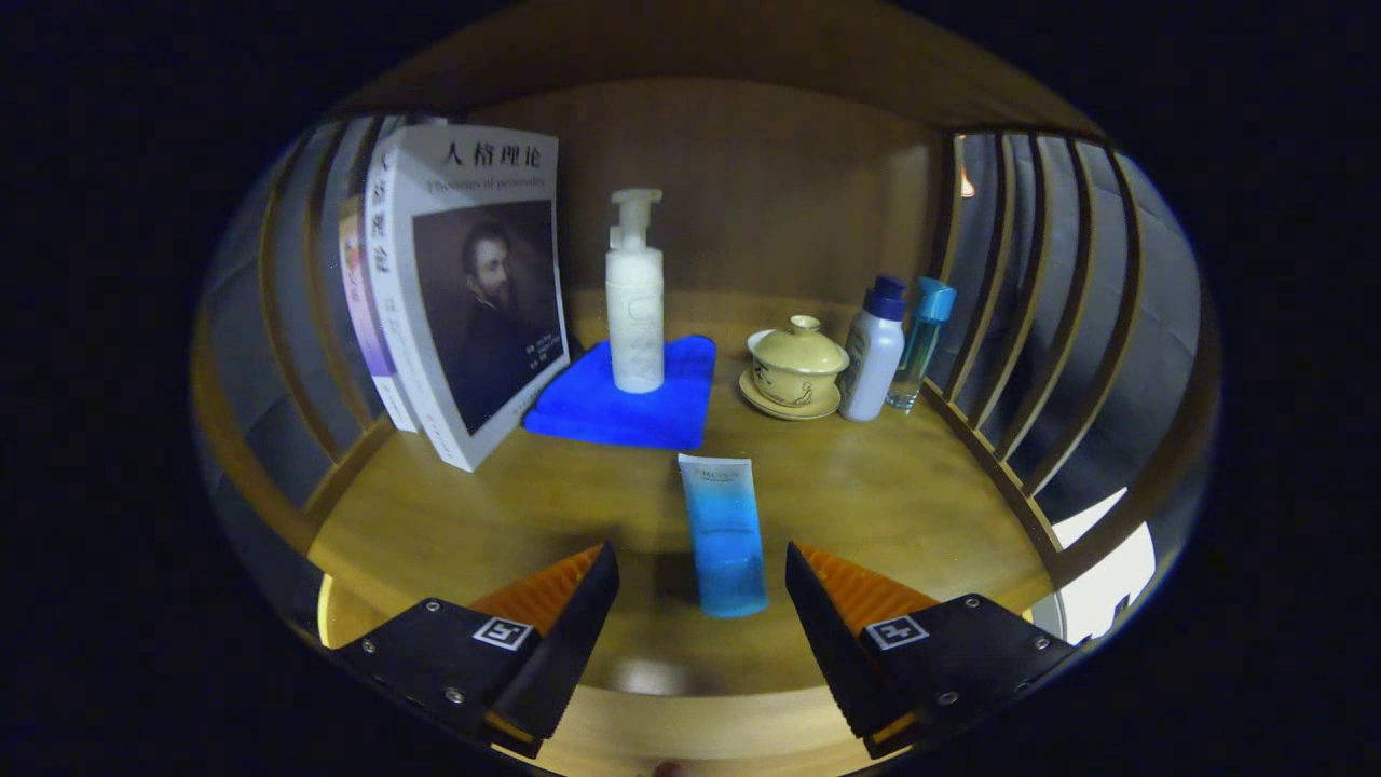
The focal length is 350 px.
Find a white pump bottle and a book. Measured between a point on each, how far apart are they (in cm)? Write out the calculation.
White pump bottle: pixel (636, 294), depth ≈ 23.4 cm
Book: pixel (474, 292), depth ≈ 18.1 cm
Difference in the image plane ≈ 9.8 cm
Depth difference = 23.4 - 18.1 = 5.3 cm
Total distance = √(difference in the image plane² + depth difference²) = √(9.8² + 5.3²) = 11.1 cm
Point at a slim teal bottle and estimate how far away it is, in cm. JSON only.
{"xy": [919, 343], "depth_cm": 27.1}
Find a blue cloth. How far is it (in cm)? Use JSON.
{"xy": [632, 401], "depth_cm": 26.2}
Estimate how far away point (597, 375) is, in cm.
28.9
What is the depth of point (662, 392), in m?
0.28
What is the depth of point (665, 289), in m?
0.34
